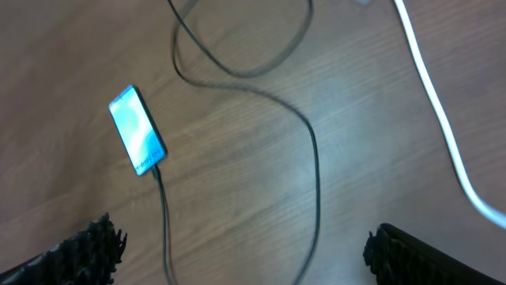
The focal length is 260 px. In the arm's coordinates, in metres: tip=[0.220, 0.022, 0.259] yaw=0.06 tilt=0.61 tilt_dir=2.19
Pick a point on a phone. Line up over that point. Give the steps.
Phone: at (139, 134)
Spot straight below the gripper: (321, 182)
Offset right in the image: about -0.318 m
Offset up in the image: about 0.076 m
Image right, in the arm's axes = (cos(yaw), sin(yaw)) = (cos(0.06), sin(0.06)) = (0.998, 0.060)
Image up, in the arm's axes = (-sin(yaw), cos(yaw)) = (-0.060, 0.998)
Move = offset right * image right + offset up * image up = -0.318 * (0.998, 0.060) + 0.076 * (-0.060, 0.998) = (-0.322, 0.057) m
Goal = tip + move = (0.220, 0.022) + (-0.322, 0.057) = (-0.102, 0.079) m
Distance to move = sqrt((-0.322)^2 + 0.057^2) = 0.327 m
Lined up before moving (within 0.02 m)? 0.327 >= 0.02, so no
